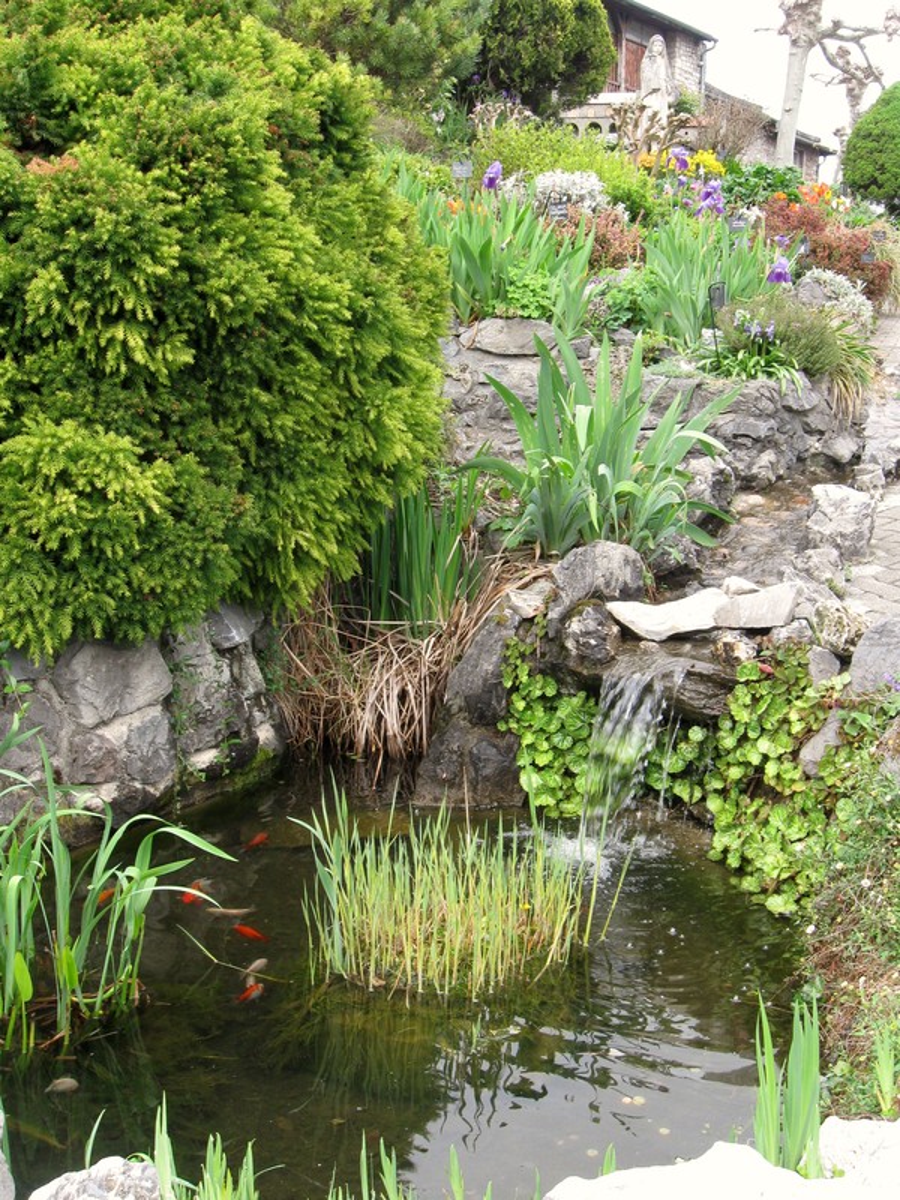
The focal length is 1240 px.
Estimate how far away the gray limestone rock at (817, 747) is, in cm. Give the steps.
Opposite edges: (840, 719), (802, 772)
Real size ≈ 25.3 cm
Apparent size = √((840 − 802)² + (772 − 719)²) = 65 px
Depth = focal length × real size / apparent size = 1240 × 25.3 / 65 = 482.6 cm
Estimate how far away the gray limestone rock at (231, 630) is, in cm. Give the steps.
Opposite edges: (206, 621), (262, 621)
Real size ≈ 25.5 cm
Apparent size = 262 − 206 = 56 px
Depth = focal length × real size / apparent size = 1240 × 25.5 / 56 = 564.6 cm
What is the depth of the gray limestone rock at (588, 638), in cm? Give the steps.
Opposite edges: (590, 602), (590, 674)
Real size ≈ 32.1 cm
Apparent size = 674 − 602 = 72 px
Depth = focal length × real size / apparent size = 1240 × 32.1 / 72 = 552.8 cm
